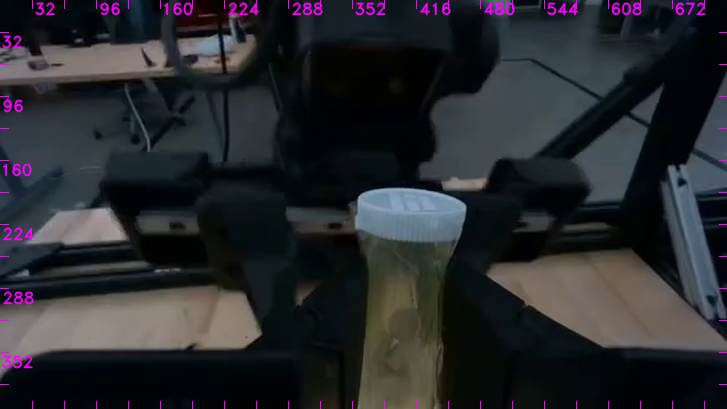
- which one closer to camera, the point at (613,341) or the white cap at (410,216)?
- The white cap at (410,216)
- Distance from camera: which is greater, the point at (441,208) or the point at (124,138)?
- The point at (124,138)
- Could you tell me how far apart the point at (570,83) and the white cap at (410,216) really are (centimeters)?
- ~424.6 cm
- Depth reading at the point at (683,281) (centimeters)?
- ~39.0 cm
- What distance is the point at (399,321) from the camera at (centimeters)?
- ~10.1 cm
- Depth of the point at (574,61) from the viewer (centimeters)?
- ~421.8 cm
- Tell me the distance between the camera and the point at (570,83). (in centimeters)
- ~369.9 cm
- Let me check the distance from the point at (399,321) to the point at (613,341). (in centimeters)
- ~34.5 cm
